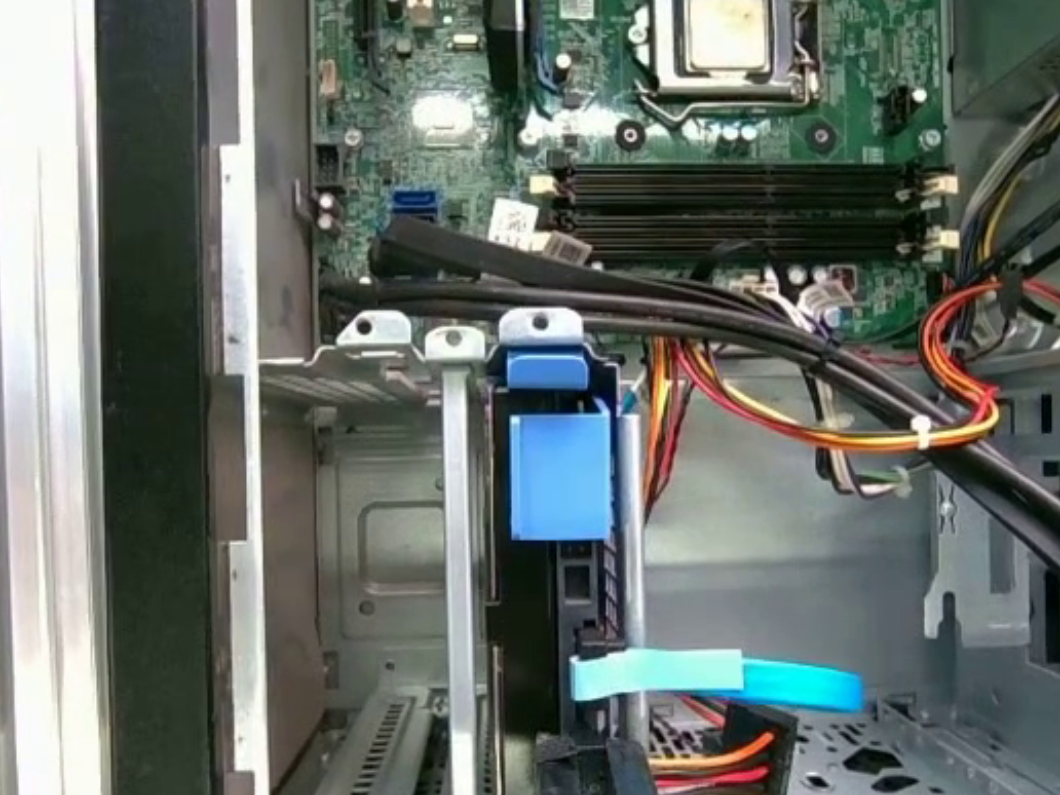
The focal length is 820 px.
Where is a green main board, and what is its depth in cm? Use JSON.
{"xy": [426, 114], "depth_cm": 30.7}
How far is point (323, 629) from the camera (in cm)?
31.5
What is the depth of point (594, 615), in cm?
17.3
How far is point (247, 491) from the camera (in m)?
0.16
